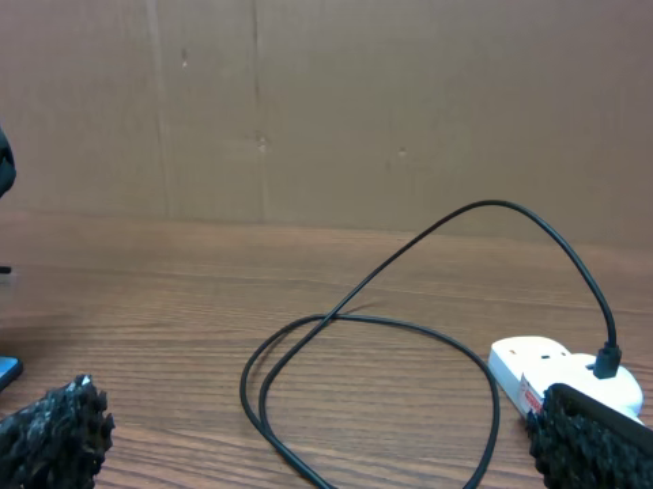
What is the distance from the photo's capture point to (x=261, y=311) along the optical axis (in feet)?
1.47

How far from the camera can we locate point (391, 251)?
1.871 feet

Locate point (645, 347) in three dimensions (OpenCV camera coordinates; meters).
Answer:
(0.292, 0.094, 0.399)

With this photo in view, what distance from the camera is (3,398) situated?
0.34m

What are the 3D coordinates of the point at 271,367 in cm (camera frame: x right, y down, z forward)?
(-4.6, 10.4, 37.4)

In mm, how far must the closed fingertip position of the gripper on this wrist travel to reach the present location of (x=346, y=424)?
244

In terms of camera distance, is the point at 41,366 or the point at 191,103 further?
the point at 191,103

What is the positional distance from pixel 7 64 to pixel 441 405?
70.7 cm

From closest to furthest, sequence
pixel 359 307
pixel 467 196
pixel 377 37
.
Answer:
1. pixel 359 307
2. pixel 377 37
3. pixel 467 196

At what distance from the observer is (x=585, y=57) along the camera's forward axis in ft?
1.67

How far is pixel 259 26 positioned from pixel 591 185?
47.0cm

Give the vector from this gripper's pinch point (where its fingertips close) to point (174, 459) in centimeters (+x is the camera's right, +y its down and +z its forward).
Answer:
(-10.1, 10.9, 19.7)

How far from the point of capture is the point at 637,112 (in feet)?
1.72

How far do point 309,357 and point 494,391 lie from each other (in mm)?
153

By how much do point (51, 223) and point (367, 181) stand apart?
0.47 metres

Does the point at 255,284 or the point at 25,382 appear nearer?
the point at 25,382

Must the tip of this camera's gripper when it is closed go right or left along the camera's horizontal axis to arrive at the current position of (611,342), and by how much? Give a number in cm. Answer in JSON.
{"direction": "right", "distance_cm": 17.8}

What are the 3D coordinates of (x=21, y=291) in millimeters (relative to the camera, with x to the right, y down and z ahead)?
(-334, 51, 481)

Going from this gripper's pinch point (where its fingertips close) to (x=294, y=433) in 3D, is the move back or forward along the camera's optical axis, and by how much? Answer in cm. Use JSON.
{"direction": "forward", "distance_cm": 21.7}

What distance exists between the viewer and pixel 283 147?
0.60 meters

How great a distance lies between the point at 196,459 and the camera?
292 millimetres

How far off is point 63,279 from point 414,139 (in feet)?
1.50

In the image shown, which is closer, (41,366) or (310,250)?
(41,366)

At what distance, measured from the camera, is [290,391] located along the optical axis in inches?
13.70

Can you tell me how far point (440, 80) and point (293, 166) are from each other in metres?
0.22

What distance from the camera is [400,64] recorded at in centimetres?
54.1

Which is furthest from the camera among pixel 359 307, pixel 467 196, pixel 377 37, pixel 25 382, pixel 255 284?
pixel 467 196
